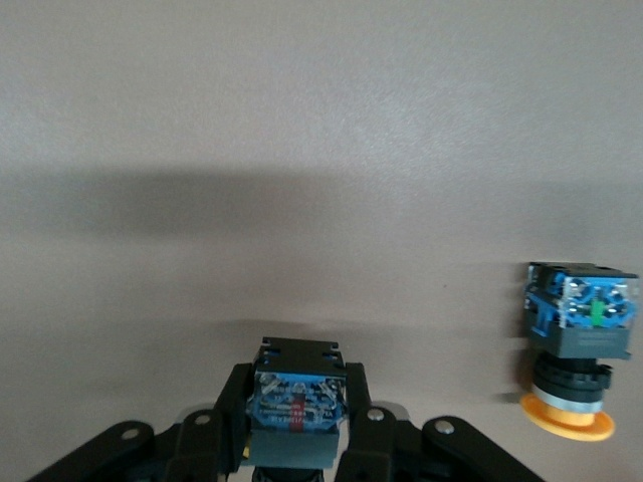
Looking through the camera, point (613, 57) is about seventeen centimetres away.
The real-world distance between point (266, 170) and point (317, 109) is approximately three centimetres.
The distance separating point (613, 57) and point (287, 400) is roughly twenty centimetres.
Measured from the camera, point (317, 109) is seventeen centimetres away.
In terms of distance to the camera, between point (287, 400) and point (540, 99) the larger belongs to point (540, 99).
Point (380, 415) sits twelve centimetres from the camera.
